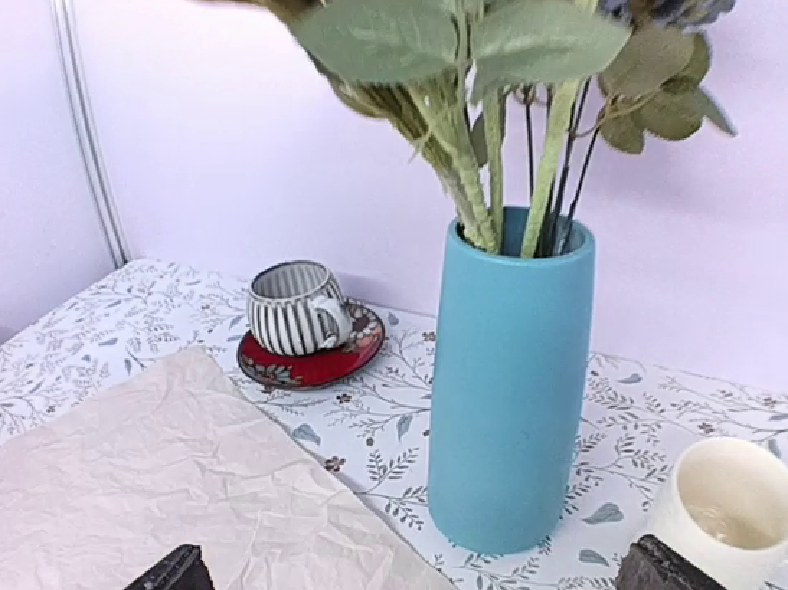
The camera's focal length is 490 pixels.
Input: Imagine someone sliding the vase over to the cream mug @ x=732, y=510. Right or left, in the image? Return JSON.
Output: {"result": "right"}
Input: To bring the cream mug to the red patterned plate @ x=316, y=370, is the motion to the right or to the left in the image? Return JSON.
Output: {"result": "left"}
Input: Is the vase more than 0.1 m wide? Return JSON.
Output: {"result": false}
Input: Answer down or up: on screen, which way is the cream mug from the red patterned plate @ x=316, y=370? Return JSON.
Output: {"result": "down"}
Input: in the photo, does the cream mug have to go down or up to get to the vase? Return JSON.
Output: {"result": "up"}
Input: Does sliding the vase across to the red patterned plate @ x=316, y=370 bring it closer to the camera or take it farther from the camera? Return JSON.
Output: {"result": "farther"}
